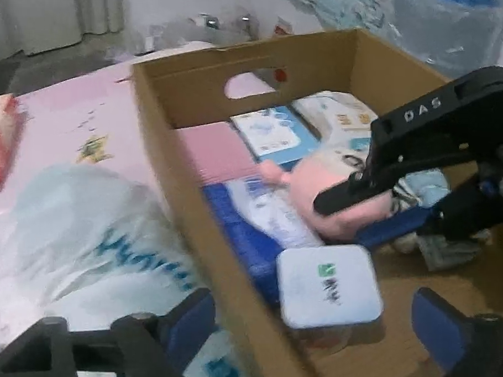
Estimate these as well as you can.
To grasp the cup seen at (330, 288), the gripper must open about 6.3 cm.
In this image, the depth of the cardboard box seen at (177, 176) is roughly 25.2 cm.
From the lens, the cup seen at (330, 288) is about 25.9 cm away.
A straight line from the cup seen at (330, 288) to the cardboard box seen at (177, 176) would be 12.0 cm long.
